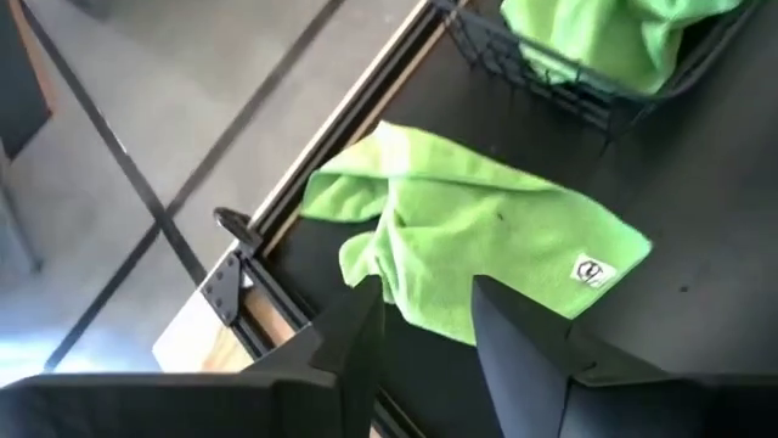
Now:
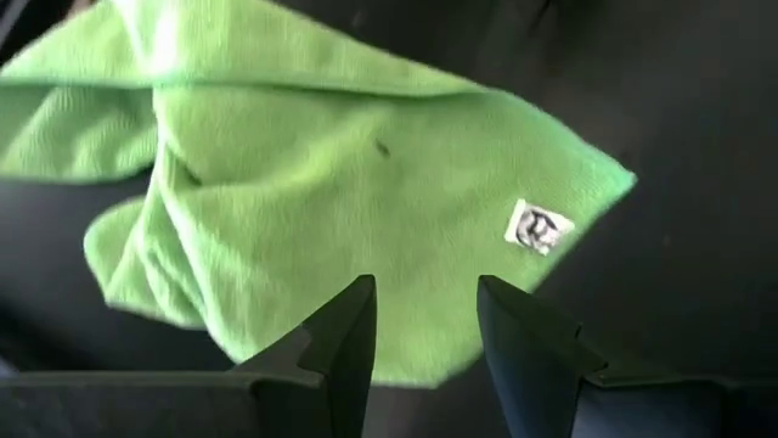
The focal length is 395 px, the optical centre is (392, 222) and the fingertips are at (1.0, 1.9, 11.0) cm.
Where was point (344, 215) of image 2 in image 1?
[476, 249]
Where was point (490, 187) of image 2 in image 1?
[563, 244]
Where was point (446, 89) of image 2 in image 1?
[539, 187]
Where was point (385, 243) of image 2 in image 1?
[497, 267]
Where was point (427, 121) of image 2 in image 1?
[526, 203]
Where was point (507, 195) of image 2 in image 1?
[573, 250]
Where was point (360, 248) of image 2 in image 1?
[482, 267]
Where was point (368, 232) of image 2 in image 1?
[488, 259]
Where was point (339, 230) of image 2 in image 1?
[472, 256]
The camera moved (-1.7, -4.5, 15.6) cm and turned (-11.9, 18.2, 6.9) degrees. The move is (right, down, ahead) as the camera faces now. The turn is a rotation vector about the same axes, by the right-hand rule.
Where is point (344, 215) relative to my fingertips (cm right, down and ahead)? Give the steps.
Match in image 1: (476, 249)
Lens distortion: small
Without the rotation = (476, 249) rotated by (11.9, -18.2, -6.9) degrees = (347, 164)
Parallax in y = 164 - 215 = -51 px
Pixels from centre = 164 - 222 = -58 px
Depth = (focal length · move down - pixels from centre · move ahead) / parallax = (395 · (-4.5) - (-58) · 15.6) / (-51) = (-1777.5 - (-904.8)) / (-51) = -872.7 / (-51) = 17.1 cm
Right of the camera = (x - centre x) · depth / focal length = (344 - 392) · 17.1 / 395 = -2.1 cm
Down from the camera = (y - centre y) · depth / focal length = (215 - 222) · 17.1 / 395 = -0.3 cm
Offset = (right, down, depth) - fingertips = (-2.1, -0.3, 17.1) - (1.0, 1.9, 11.0) = (-3.1, -2.2, 6.1) cm
Would closing now pinch that exact spot? no
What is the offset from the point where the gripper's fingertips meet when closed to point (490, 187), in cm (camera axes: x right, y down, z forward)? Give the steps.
Match in image 1: (563, 244)
Lens distortion: small
Without the rotation = (563, 244) rotated by (11.9, -18.2, -6.9) degrees = (426, 150)
Parallax in x = 426 - 490 = -64 px
Pixels from centre = 426 - 392 = 34 px
Depth = (focal length · move right - pixels from centre · move ahead) / parallax = (395 · (-1.7) - 34 · 15.6) / (-64) = (-671.5 - 530.4) / (-64) = -1201.9 / (-64) = 18.8 cm
Right of the camera = (x - centre x) · depth / focal length = (490 - 392) · 18.8 / 395 = 4.7 cm
Down from the camera = (y - centre y) · depth / focal length = (187 - 222) · 18.8 / 395 = -1.7 cm
Offset = (right, down, depth) - fingertips = (4.7, -1.7, 18.8) - (1.0, 1.9, 11.0) = (3.7, -3.6, 7.8) cm
Would closing now pinch that exact spot? no
